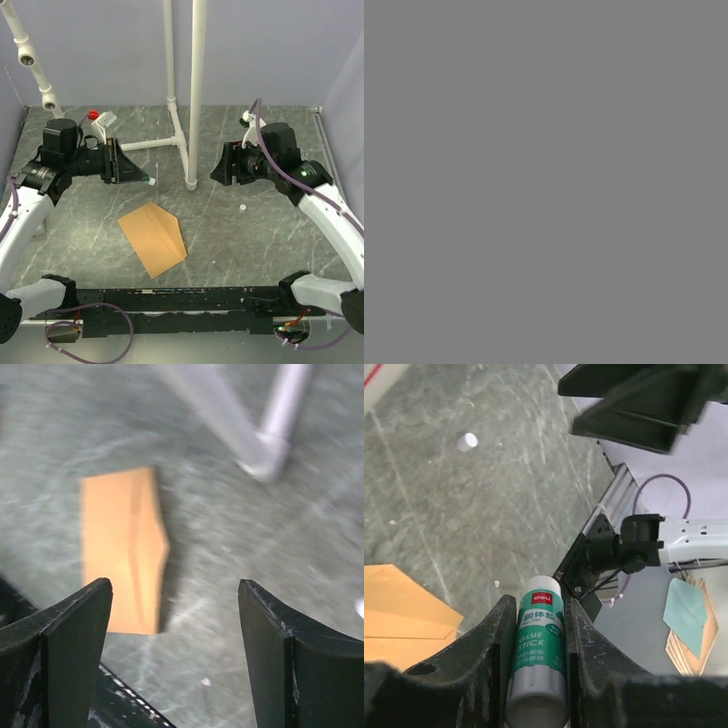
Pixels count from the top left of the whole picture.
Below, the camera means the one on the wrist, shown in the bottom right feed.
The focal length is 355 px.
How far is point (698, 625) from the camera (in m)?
1.000
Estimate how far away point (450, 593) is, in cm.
44.3
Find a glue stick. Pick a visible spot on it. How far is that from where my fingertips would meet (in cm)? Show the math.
Where the fingertips would meet: at (543, 604), depth ≈ 14.9 cm
Glue stick: at (538, 668), depth ≈ 7.8 cm
Ahead = object depth - fingertip depth = 7.8 - 14.9 = -7.1 cm
Right of the fingertips ≈ 0.2 cm
Down from the fingertips ≈ 0.6 cm
Straight-line distance = √(ahead² + right² + down²) = √((-7.1)² + 0.2² + 0.6²) = 7.1 cm
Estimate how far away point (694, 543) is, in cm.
52.8
